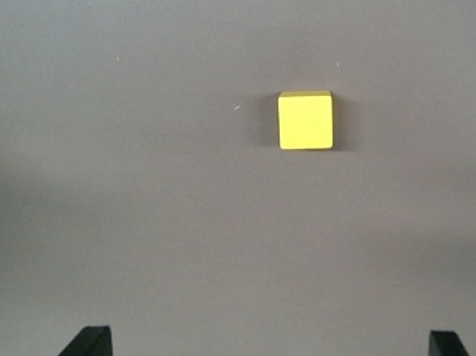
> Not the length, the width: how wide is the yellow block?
My estimate is 4.9 centimetres.
